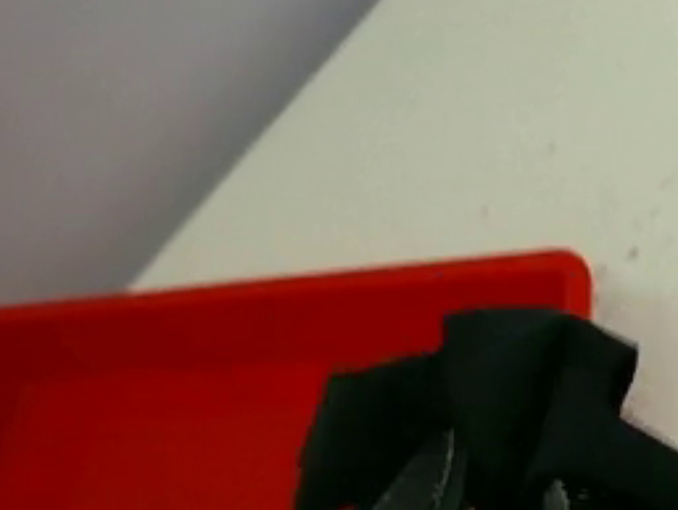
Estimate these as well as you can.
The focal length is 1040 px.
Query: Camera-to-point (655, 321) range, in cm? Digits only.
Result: 58.6
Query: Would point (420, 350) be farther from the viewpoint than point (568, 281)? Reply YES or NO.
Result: YES
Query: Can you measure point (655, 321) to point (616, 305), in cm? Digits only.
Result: 2.7
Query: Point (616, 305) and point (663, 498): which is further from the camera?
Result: point (616, 305)
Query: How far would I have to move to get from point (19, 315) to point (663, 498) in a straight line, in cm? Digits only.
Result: 63.2
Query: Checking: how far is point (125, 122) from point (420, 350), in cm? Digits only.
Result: 28.2
